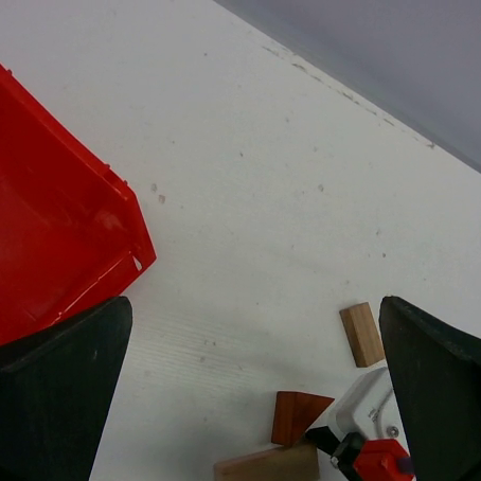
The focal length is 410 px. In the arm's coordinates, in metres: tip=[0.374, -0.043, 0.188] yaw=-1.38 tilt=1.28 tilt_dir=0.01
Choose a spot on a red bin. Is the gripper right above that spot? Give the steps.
Red bin: at (13, 201)
Spot straight below the gripper: (128, 375)
Offset right in the image ~ -0.095 m
Offset up in the image ~ 0.109 m
Image right, in the arm's axes = (cos(yaw), sin(yaw)) = (cos(-1.38), sin(-1.38)) = (0.190, -0.982)
Image up, in the arm's axes = (-sin(yaw), cos(yaw)) = (0.982, 0.190)
Move = offset right * image right + offset up * image up = -0.095 * (0.190, -0.982) + 0.109 * (0.982, 0.190) = (0.089, 0.114) m
New position = tip + move = (0.374, -0.043) + (0.089, 0.114) = (0.463, 0.071) m
Distance to move = sqrt(0.089**2 + 0.114**2) = 0.145 m
Lined up (within 0.02 m)? 0.145 >= 0.02, so no
